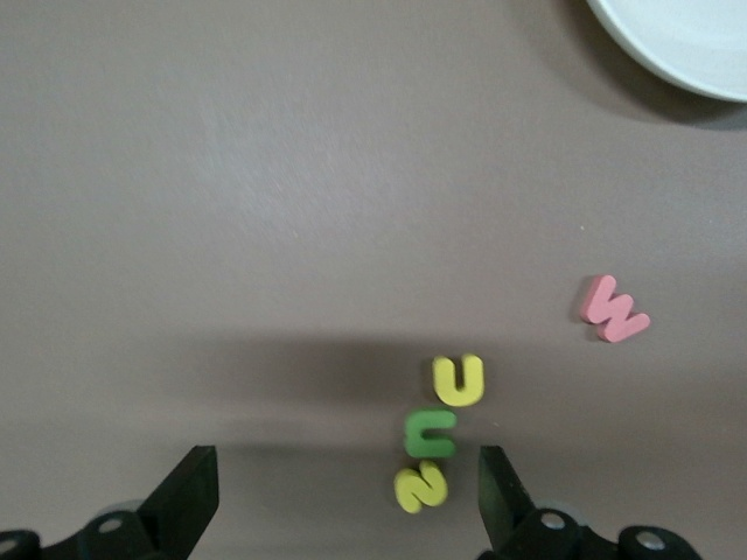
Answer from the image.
> what's the in-plane offset to the yellow letter at pixel x=416, y=487 from the tool tip's line
Use meters. Number only. Positive means right and down.
0.029, 0.042
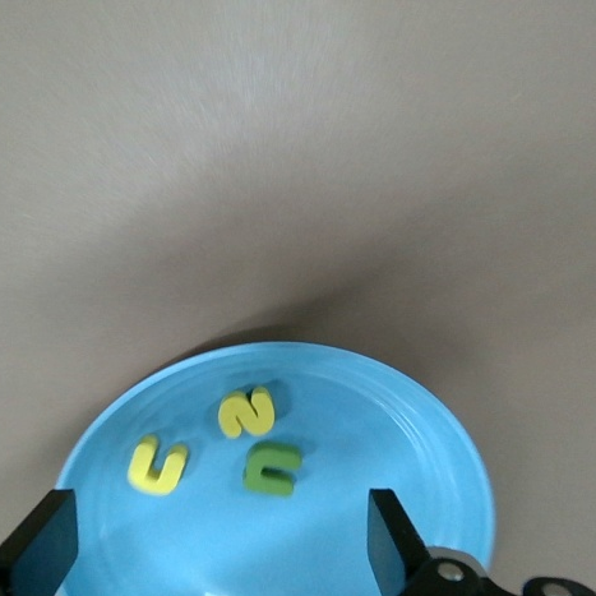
> what's the in-plane offset to the blue plate at pixel x=209, y=545 from the tool tip's line
Use meters. Number only. Positive means right and down.
-0.012, 0.059
